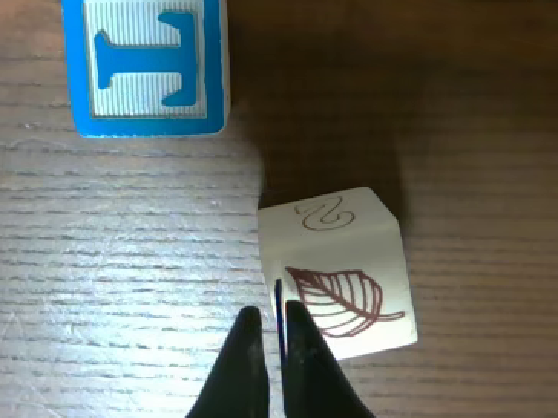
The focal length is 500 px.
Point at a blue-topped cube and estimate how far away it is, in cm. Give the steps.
Location: (146, 23)
Edge pixels: (67, 60), (228, 54)
Size in pixels = √((228 − 67)² + (60 − 54)²) = 161 px
Real size ≈ 3.1 cm
Depth = focal length × real size / size in pixels = 500 × 3.1 / 161 = 9.6 cm
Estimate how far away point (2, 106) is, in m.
0.127
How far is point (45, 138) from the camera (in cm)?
12.9
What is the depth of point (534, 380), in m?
0.149
